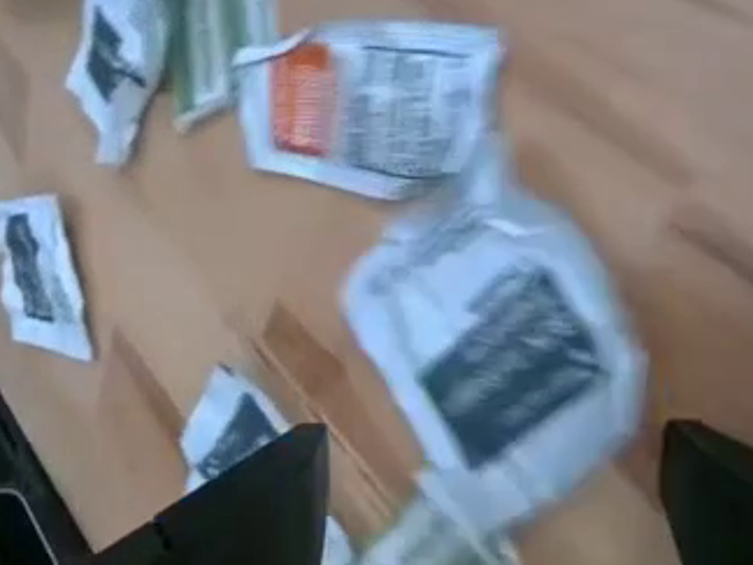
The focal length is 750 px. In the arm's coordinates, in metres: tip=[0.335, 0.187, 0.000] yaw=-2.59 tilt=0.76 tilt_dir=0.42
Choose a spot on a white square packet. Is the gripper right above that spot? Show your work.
White square packet: at (493, 356)
Where the gripper would land: (534, 435)
Gap right in the picture ≈ -0.008 m
Gap up in the picture ≈ 0.011 m
Picture right, in the arm's axes = (cos(yaw), sin(yaw)) = (cos(-2.59), sin(-2.59)) = (-0.852, -0.524)
Picture up, in the arm's axes = (-sin(yaw), cos(yaw)) = (0.524, -0.852)
Move = gap right × picture right + gap up × picture up = -0.008 × (-0.852, -0.524) + 0.011 × (0.524, -0.852) = (0.013, -0.005) m
Target = tip + move = (0.335, 0.187) + (0.013, -0.005) = (0.348, 0.182) m
Length of the move = √(0.013² + (-0.005)²) = 0.014 m
Lined up (within 0.02 m)? 0.014 < 0.02, so yes
